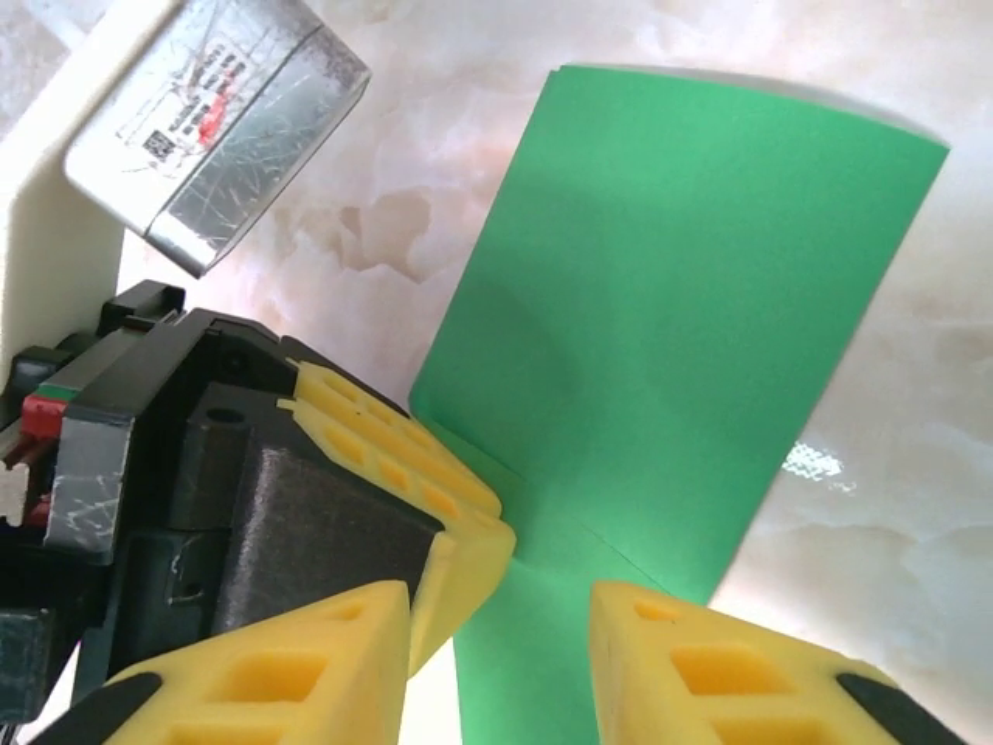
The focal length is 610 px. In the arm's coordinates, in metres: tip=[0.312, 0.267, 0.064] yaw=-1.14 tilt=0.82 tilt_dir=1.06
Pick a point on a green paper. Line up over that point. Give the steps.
Green paper: pixel (691, 239)
Going straight down, the gripper lands at: (625, 569)
Offset right in the picture: about 0.021 m
Offset up in the picture: about 0.074 m
Picture right, in the arm's axes = (cos(yaw), sin(yaw)) = (cos(-1.14), sin(-1.14)) = (0.418, -0.909)
Picture up, in the arm's axes = (-sin(yaw), cos(yaw)) = (0.909, 0.418)
Move = offset right * picture right + offset up * picture up = 0.021 * (0.418, -0.909) + 0.074 * (0.909, 0.418) = (0.076, 0.012) m
New position = tip + move = (0.312, 0.267) + (0.076, 0.012) = (0.388, 0.279) m
Distance to move = sqrt(0.076^2 + 0.012^2) = 0.077 m
Lined up to begin with (within 0.02 m)? 0.077 >= 0.02, so no
